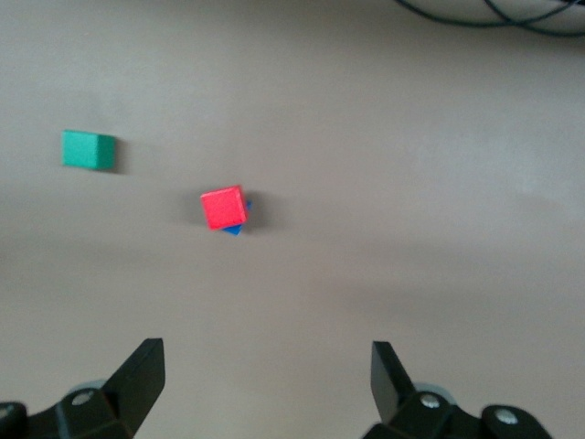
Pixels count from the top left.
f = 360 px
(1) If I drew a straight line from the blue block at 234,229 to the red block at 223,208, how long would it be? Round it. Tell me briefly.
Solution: I get 0.05 m.
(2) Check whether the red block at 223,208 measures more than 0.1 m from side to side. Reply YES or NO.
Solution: NO
